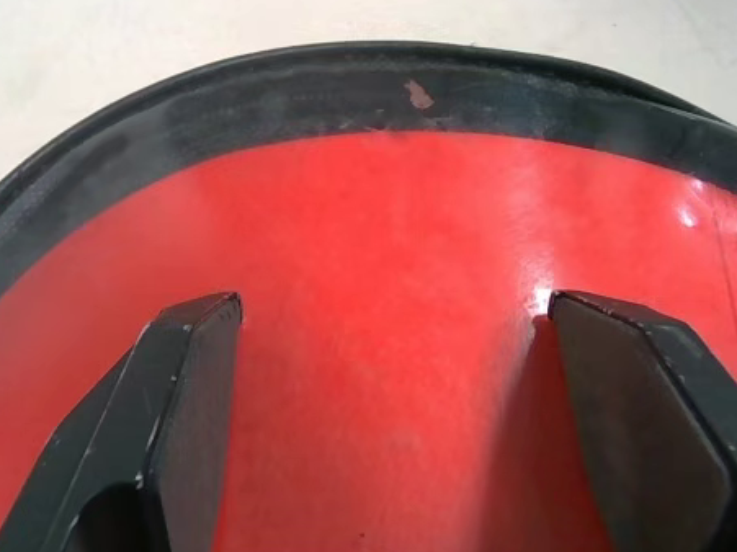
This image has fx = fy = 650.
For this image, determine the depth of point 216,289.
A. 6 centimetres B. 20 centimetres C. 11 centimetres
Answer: C. 11 centimetres
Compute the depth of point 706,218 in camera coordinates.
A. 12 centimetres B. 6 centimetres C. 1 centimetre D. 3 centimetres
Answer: A. 12 centimetres
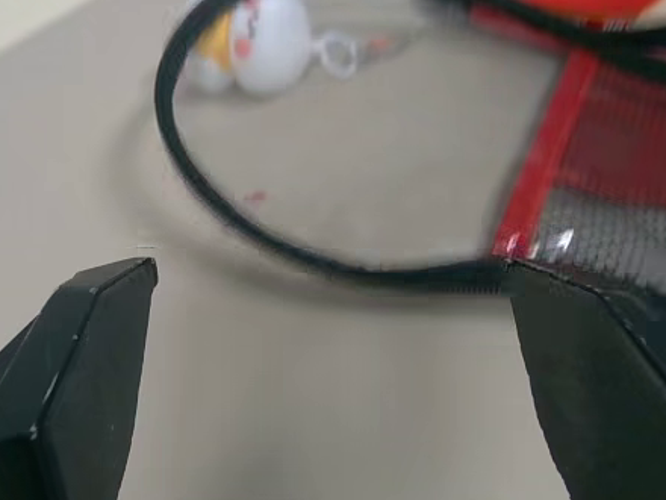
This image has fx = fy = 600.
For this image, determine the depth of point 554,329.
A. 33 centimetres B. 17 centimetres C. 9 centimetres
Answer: C. 9 centimetres
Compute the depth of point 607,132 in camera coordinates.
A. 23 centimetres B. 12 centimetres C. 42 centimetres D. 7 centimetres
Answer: A. 23 centimetres
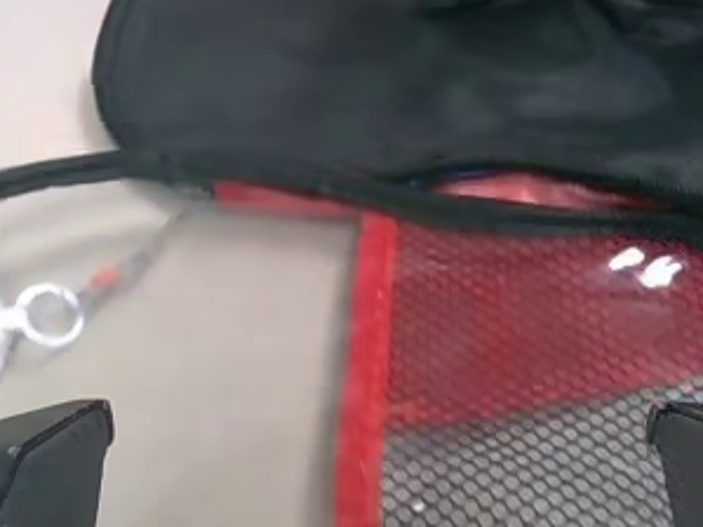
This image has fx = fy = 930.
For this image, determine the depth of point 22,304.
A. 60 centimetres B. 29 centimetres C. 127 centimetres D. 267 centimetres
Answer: B. 29 centimetres
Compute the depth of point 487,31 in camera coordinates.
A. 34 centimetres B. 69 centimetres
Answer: A. 34 centimetres
